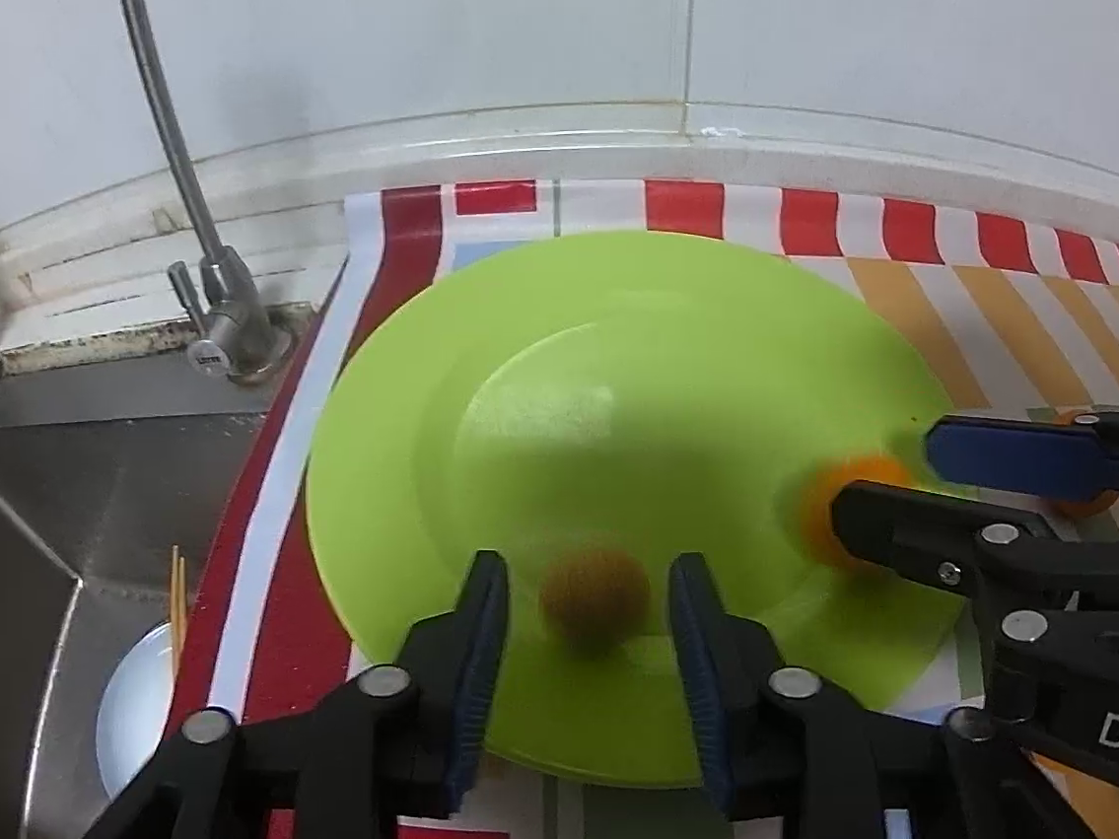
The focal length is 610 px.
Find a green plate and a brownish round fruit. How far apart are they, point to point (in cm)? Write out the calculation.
Green plate: at (653, 393), depth ≈ 21.7 cm
Brownish round fruit: at (593, 590), depth ≈ 15.1 cm
Difference across the image ≈ 5.7 cm
Depth difference = 21.7 - 15.1 = 6.6 cm
Distance = √(difference across the image² + depth difference²) = √(5.7² + 6.6²) = 8.7 cm
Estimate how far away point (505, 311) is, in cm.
23.6
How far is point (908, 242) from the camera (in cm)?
29.5
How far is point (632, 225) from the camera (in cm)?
29.4
